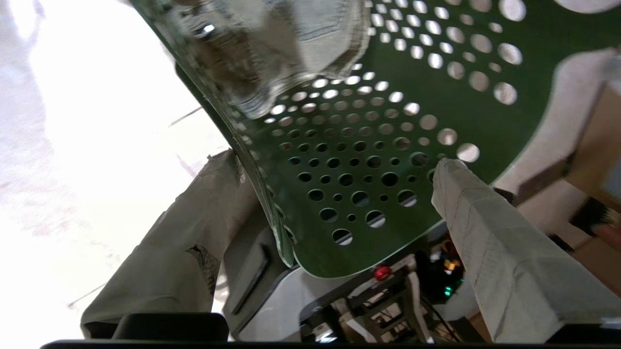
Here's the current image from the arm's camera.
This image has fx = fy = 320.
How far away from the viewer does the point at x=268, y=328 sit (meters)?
Measured from the camera, the point at x=268, y=328 is 0.430 m away.

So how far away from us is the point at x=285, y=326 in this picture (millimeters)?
The range from the camera to the point at x=285, y=326 is 438 mm.

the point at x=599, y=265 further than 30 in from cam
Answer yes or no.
yes

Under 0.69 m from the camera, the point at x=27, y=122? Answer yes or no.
yes

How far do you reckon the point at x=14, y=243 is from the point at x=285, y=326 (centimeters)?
The 3D distance between the point at x=14, y=243 and the point at x=285, y=326 comes to 41.5 cm.

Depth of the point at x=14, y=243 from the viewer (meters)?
The depth of the point at x=14, y=243 is 0.460 m.

